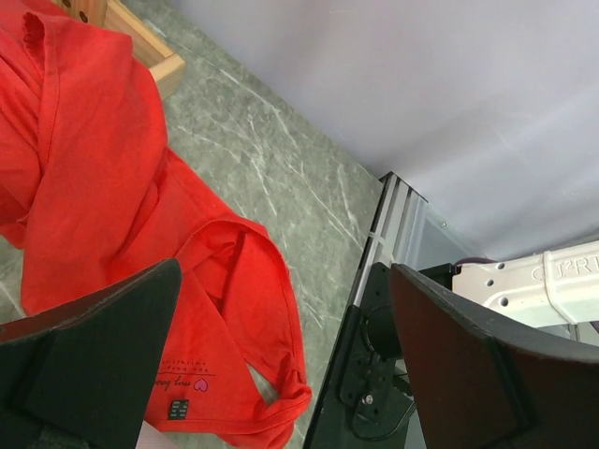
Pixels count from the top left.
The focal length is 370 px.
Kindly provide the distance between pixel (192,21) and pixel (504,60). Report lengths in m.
0.44
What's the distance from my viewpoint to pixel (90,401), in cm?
9
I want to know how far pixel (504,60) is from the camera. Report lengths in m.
0.46
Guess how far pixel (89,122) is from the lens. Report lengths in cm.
29
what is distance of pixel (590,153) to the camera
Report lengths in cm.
51
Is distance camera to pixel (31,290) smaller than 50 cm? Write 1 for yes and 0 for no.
1
